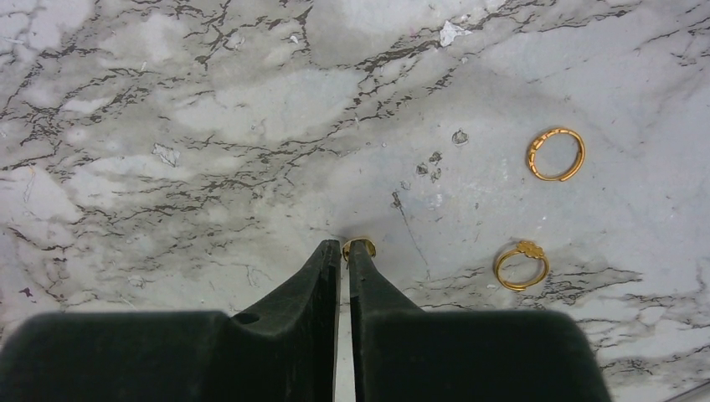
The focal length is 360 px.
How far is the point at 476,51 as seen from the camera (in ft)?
0.427

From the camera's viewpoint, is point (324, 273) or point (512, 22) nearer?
point (324, 273)

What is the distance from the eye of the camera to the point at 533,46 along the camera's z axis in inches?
5.05

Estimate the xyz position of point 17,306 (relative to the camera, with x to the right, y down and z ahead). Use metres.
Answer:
(-0.178, 0.054, 0.188)

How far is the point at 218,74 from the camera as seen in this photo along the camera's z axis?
0.459ft

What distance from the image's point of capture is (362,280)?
9.8 cm

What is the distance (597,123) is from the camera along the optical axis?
5.32 inches

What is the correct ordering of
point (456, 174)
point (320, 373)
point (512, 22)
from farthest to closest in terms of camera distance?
point (456, 174) → point (512, 22) → point (320, 373)

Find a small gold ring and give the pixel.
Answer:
[372, 249]

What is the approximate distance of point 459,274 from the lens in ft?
0.529

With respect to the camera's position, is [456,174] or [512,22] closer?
[512,22]

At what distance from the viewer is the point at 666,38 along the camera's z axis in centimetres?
12.4

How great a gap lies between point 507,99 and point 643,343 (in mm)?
133

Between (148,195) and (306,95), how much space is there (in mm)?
85

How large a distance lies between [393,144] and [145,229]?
0.120m

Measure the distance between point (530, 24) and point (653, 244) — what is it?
104 mm

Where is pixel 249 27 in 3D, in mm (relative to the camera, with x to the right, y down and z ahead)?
(-40, -65, 133)

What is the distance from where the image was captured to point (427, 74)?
13.4 cm
